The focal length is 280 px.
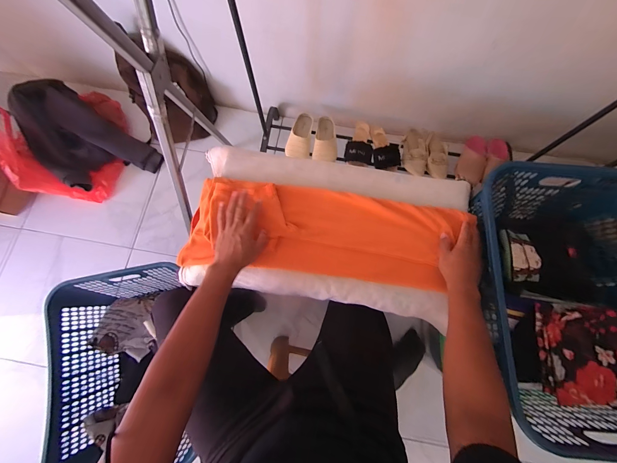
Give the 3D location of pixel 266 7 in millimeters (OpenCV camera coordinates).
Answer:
(-134, -721, 887)

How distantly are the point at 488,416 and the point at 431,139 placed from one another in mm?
1071

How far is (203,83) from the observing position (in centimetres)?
121.8

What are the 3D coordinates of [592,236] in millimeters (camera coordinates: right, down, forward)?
(769, 14, 746)

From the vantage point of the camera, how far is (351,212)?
647 mm

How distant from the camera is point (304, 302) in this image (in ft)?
3.86

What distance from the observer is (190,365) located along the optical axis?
419mm

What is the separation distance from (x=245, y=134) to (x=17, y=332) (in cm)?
135.4

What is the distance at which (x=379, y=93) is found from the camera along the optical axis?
1.18 metres

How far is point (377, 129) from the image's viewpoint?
1.20m

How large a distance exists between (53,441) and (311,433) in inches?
33.51

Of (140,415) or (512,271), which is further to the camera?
(512,271)

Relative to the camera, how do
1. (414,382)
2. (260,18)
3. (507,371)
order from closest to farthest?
(507,371)
(260,18)
(414,382)

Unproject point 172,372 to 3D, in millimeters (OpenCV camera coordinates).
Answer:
(-198, 205, 400)

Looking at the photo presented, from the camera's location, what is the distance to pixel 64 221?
48.78 inches

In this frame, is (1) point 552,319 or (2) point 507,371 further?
(1) point 552,319

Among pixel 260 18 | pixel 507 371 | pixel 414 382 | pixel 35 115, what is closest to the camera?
pixel 507 371

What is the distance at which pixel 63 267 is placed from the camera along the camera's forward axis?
1.22 m

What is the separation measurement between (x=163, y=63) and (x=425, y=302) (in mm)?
706

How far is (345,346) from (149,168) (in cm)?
122.7

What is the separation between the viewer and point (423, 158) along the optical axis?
115.4 cm

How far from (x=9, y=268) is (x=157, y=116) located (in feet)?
4.20

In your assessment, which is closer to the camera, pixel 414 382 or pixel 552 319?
pixel 552 319
